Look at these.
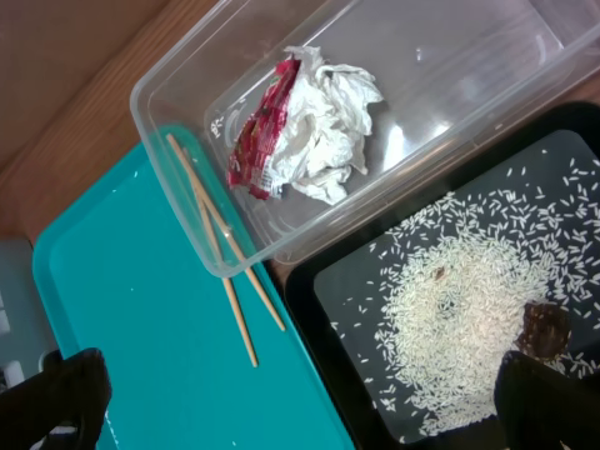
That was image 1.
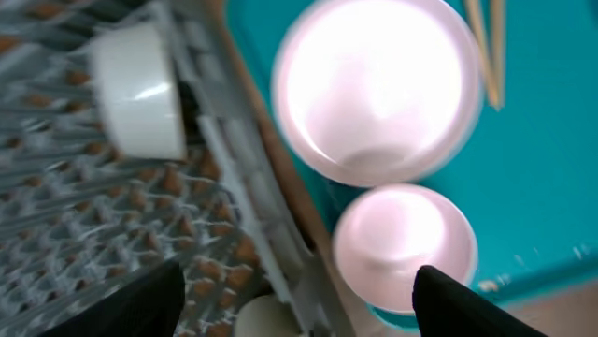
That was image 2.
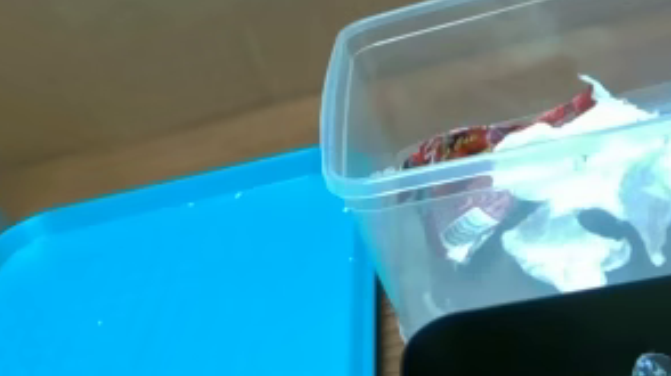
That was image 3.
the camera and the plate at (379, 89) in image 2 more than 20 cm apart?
Yes

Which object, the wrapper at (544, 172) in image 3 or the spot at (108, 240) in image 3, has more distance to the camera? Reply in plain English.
Of the wrapper at (544, 172) in image 3 and the spot at (108, 240) in image 3, the one farther from the camera is the spot at (108, 240) in image 3.

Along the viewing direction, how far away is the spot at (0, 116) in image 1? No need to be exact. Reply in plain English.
Along the camera's viewing axis, the spot at (0, 116) in image 1 is 50 cm out.

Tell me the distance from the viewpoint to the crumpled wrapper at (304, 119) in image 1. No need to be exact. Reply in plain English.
Relative to the camera, the crumpled wrapper at (304, 119) in image 1 sits at a depth of 34 cm.

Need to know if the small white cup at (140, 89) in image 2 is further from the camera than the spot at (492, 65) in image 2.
No

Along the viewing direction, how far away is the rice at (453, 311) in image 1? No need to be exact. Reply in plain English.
The rice at (453, 311) in image 1 has a depth from the camera of 33 cm.

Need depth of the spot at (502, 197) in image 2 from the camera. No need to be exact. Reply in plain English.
The camera sees the spot at (502, 197) in image 2 at a depth of 29 cm.

